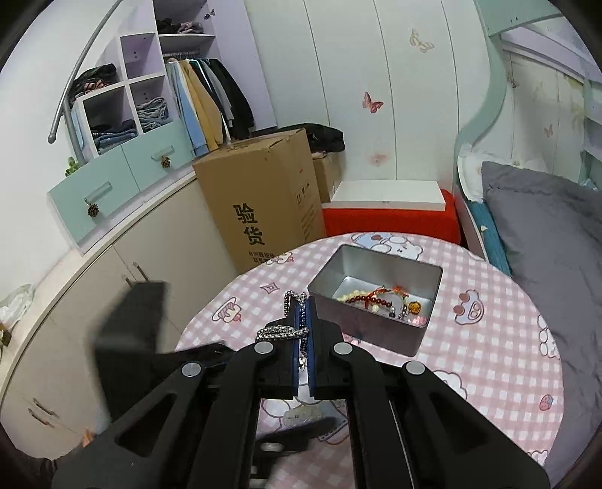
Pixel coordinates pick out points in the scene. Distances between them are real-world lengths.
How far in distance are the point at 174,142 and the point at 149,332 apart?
1.098m

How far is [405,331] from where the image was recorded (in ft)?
0.674

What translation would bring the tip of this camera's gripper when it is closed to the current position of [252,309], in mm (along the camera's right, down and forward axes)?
(-74, 61, 210)

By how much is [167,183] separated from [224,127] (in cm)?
44.0

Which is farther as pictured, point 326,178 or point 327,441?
point 326,178

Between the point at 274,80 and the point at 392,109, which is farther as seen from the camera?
the point at 274,80

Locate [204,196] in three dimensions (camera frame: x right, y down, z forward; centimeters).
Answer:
(-44.7, -22.9, 100.4)

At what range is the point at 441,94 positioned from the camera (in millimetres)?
892

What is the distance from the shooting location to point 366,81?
1016 mm

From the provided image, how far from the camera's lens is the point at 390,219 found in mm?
1119

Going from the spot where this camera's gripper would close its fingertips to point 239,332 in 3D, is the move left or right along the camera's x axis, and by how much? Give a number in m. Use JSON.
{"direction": "left", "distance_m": 0.089}

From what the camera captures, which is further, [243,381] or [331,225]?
[331,225]

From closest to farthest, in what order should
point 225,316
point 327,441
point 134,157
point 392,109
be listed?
point 327,441
point 225,316
point 134,157
point 392,109

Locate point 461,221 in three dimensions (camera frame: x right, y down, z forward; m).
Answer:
(0.857, -0.128, 1.017)

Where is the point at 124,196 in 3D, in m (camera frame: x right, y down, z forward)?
(-0.719, -0.198, 0.738)

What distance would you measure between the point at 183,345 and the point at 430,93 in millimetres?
1460

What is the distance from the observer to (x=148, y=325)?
0.337 ft

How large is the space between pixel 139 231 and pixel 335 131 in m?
1.057

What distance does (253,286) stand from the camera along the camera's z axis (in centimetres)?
38.0

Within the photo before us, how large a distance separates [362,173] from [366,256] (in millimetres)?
1220

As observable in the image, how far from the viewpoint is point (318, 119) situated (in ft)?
4.135

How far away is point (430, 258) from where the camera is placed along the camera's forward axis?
1.100 ft

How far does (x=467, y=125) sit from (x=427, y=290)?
1243mm

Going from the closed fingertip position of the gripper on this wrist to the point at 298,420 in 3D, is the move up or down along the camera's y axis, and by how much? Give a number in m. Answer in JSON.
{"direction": "down", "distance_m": 0.149}

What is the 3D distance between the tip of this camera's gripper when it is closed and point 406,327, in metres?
0.131

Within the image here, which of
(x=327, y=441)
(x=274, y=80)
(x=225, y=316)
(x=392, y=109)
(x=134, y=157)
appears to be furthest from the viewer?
(x=274, y=80)

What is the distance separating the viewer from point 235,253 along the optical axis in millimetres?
1187
